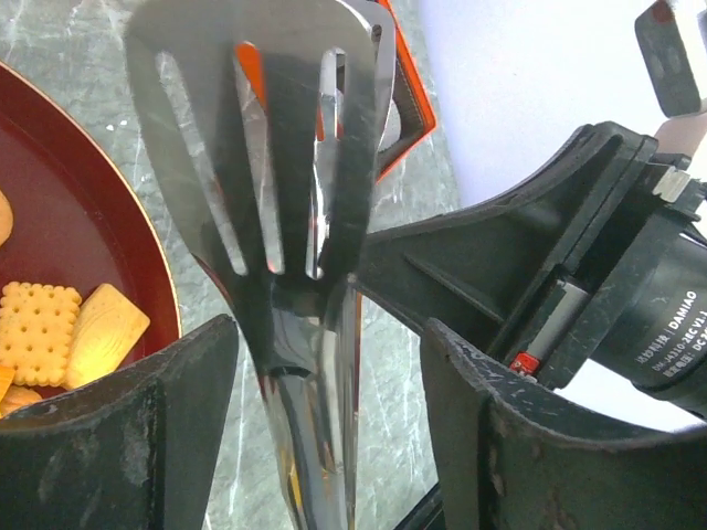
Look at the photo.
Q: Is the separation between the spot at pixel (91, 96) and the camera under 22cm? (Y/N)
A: N
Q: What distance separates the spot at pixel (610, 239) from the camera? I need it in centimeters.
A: It's about 16.0cm away.
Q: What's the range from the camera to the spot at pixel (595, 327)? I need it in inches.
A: The depth is 6.1in.
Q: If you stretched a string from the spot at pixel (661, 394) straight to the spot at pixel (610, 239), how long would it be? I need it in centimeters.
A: It's about 6.2cm.
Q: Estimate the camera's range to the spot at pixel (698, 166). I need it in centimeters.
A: That's 15.0cm.
